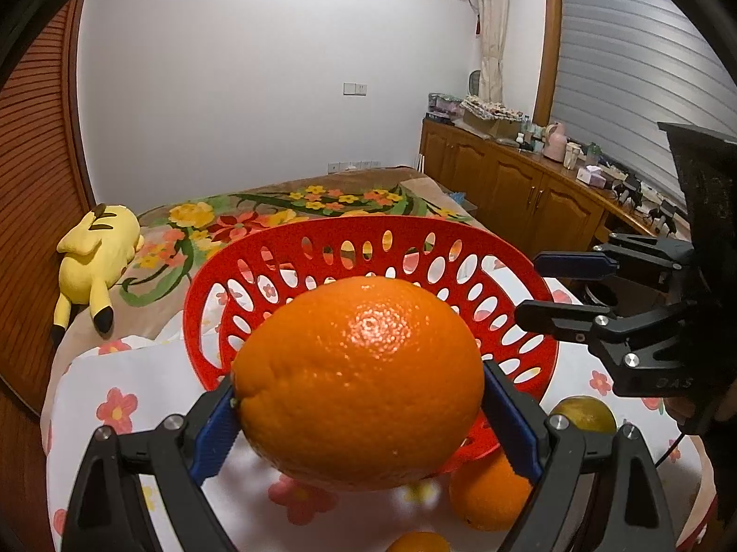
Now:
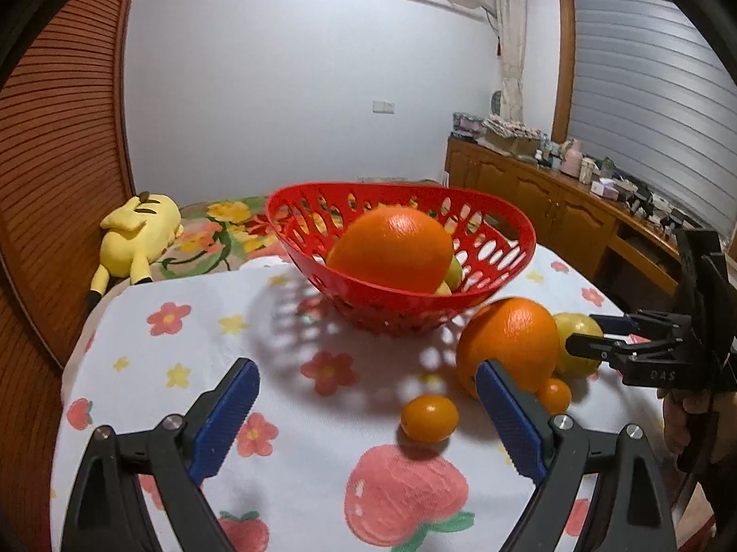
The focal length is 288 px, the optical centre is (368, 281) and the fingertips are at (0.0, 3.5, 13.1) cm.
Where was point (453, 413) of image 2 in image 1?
[444, 550]
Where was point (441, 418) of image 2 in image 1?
out of view
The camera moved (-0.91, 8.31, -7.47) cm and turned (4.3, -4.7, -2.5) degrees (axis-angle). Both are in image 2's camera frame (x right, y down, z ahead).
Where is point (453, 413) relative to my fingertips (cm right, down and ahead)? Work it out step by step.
In image 1: (444, 550)
Lens distortion: too large to triangulate
Depth by eye ≈ 16.5 cm
Right of the camera ≈ 5.4 cm
Down from the camera ≈ 8.5 cm
From the fingertips = (right, down, depth) - fingertips = (5.4, 8.5, 16.5) - (0.0, 3.5, 13.1) = (5.4, 5.0, 3.4) cm
Between the fingers? no
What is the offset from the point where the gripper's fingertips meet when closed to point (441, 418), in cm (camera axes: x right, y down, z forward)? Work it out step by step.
In image 1: out of view, so can't triangulate
Depth by eye ≈ 16.0 cm
Right of the camera ≈ 4.5 cm
Down from the camera ≈ 8.5 cm
From the fingertips = (right, down, depth) - fingertips = (4.5, 8.5, 16.0) - (0.0, 3.5, 13.1) = (4.5, 5.0, 2.9) cm
Between the fingers? no
